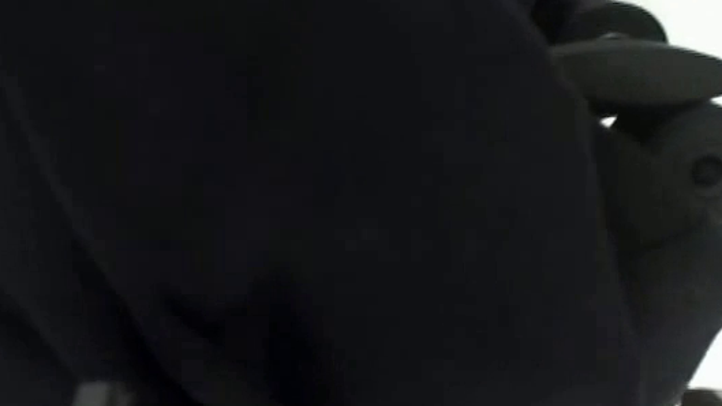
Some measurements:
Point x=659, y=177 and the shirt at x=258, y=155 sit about 7.0 cm from each other.
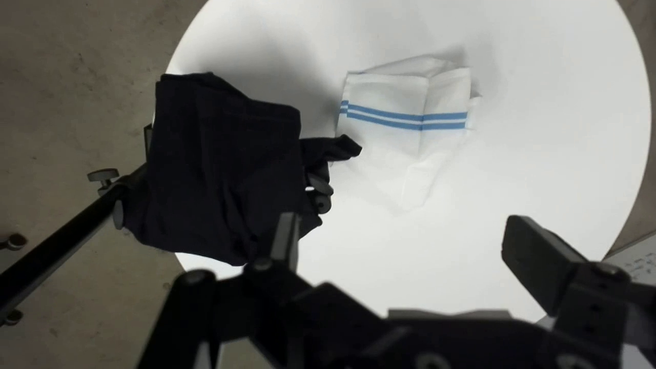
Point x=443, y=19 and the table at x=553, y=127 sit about 26.9 cm from each other.
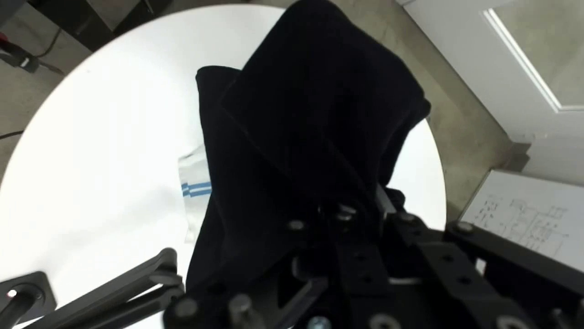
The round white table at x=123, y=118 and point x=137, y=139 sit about 4.0 cm from each other.
